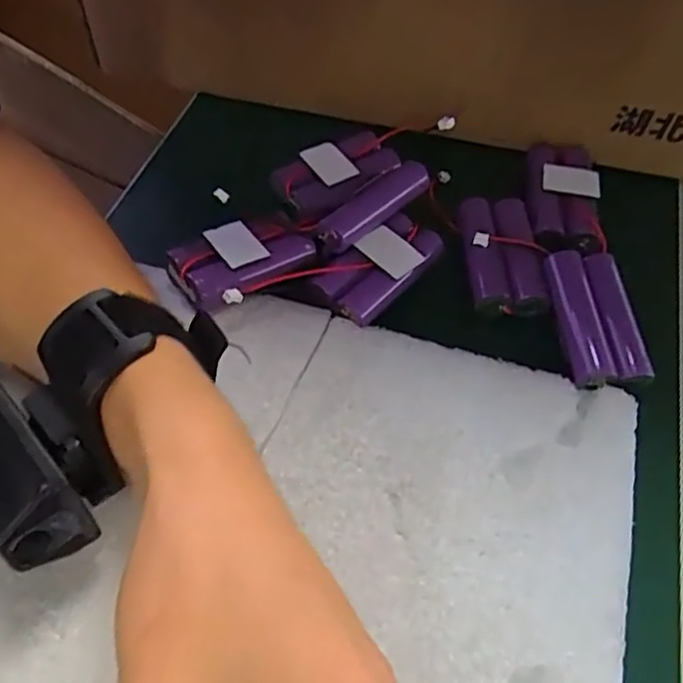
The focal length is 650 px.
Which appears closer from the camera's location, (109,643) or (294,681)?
(294,681)

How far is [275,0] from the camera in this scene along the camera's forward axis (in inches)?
13.80

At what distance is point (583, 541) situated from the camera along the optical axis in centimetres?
24.8

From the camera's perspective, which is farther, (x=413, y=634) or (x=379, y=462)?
(x=379, y=462)

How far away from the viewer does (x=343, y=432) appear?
10.57 inches

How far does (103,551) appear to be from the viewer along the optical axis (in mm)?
238

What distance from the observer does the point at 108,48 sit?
0.410m

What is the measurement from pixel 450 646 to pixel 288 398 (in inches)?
4.55

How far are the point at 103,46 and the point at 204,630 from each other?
0.380 meters

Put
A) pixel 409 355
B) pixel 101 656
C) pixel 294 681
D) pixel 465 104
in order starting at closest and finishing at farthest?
pixel 294 681
pixel 101 656
pixel 409 355
pixel 465 104

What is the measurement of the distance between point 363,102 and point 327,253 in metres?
0.201

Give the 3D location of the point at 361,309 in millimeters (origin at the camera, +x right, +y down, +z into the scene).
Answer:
(10, -15, 305)

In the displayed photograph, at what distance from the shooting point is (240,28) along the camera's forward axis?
40.7 cm

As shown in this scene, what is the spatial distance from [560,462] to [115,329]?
7.07 inches

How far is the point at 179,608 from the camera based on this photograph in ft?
0.517

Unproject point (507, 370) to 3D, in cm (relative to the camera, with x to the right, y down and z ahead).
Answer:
(7.5, 1.3, 29.3)

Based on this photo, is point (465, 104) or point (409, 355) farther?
point (465, 104)

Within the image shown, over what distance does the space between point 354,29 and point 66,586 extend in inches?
12.31

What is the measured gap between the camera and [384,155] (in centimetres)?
35.9

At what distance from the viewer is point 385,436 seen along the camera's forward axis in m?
0.269

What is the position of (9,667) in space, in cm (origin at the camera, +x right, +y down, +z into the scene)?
(-11.0, 10.8, 21.5)

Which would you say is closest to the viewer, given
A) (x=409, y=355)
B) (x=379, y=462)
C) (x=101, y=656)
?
(x=101, y=656)

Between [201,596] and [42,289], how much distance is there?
0.460ft
